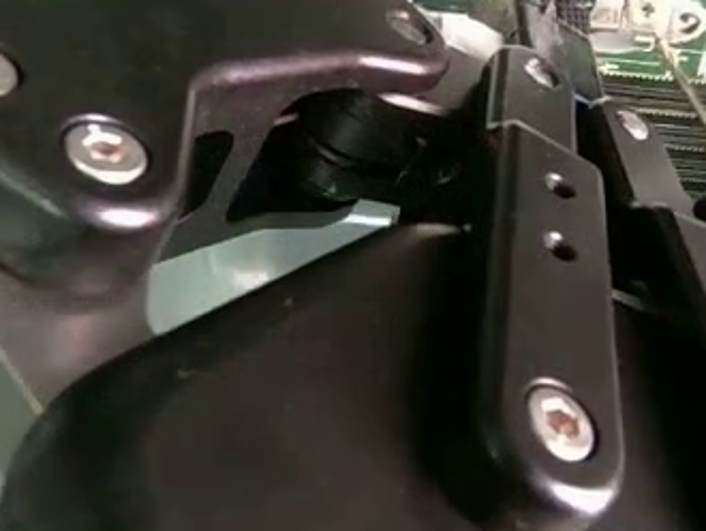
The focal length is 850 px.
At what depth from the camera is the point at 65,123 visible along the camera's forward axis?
7.8 centimetres

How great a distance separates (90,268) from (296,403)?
22mm

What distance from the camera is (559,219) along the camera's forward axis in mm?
92

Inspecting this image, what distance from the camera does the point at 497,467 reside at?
0.211ft

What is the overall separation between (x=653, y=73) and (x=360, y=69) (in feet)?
0.41

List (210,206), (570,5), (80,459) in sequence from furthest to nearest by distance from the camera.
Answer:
(570,5), (210,206), (80,459)

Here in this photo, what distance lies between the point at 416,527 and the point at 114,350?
0.03m

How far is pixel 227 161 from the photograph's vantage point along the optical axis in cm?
10.2

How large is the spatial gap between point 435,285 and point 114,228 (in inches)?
1.25

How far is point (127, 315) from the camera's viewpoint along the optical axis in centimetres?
8.0

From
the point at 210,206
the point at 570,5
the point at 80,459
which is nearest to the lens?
the point at 80,459

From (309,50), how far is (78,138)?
0.04 meters

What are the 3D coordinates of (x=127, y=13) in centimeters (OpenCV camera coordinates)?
(-2.4, -2.7, 9.3)

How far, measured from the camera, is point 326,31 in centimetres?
10.7

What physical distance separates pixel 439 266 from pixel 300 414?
0.03 metres

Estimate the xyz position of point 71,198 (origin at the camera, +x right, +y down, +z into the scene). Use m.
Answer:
(-0.023, -0.006, 0.072)

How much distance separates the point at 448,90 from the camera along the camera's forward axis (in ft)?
0.40

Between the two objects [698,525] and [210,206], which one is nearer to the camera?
[698,525]

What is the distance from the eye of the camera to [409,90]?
0.11 m

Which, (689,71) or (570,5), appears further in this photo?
(689,71)

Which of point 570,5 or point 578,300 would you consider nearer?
point 578,300

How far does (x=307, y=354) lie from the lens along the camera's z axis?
74 millimetres

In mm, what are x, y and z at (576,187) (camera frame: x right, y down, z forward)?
(27, -9, 99)
